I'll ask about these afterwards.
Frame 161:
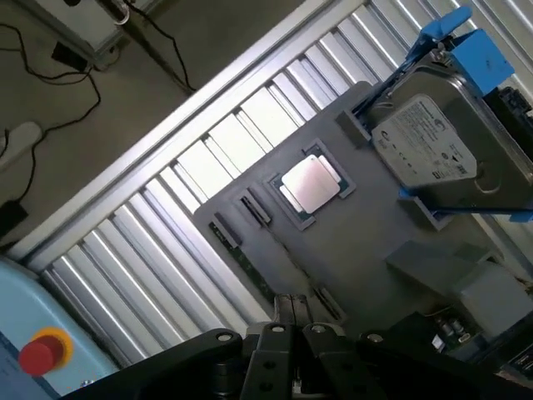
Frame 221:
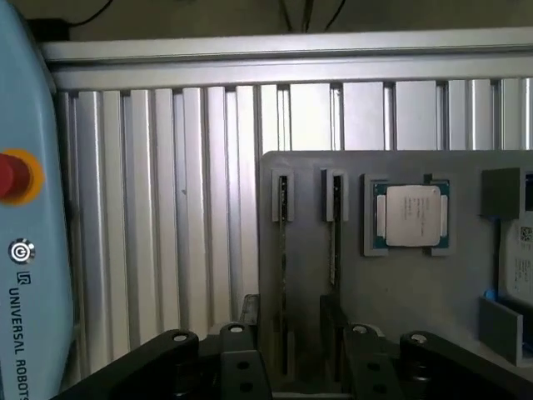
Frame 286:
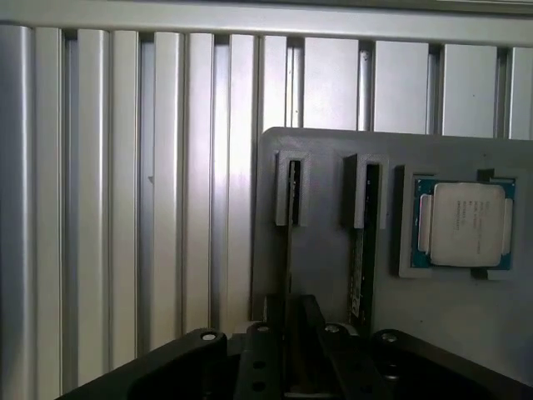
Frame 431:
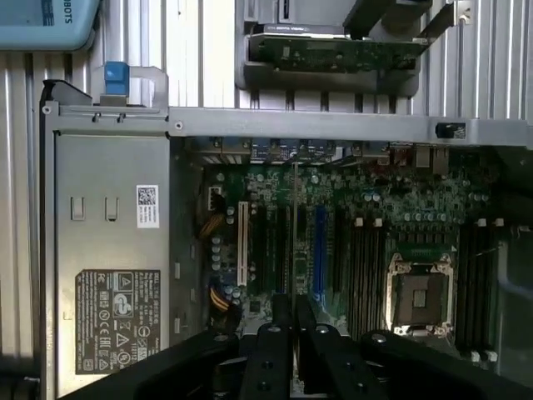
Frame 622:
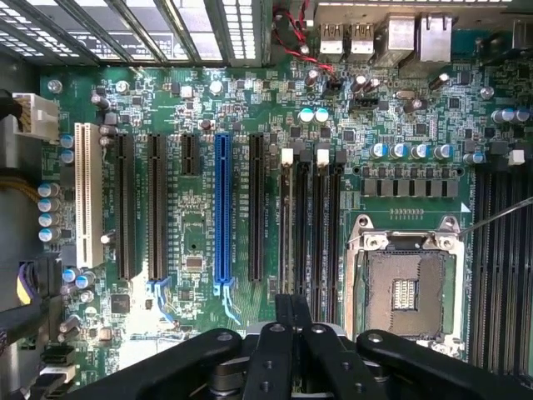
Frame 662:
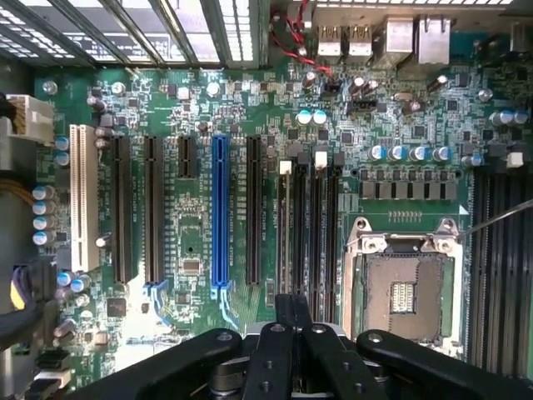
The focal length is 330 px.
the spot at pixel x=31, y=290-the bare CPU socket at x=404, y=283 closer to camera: spot at pixel x=31, y=290
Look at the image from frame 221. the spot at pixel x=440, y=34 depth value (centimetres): 24.3
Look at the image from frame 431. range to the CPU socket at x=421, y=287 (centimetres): 36.1
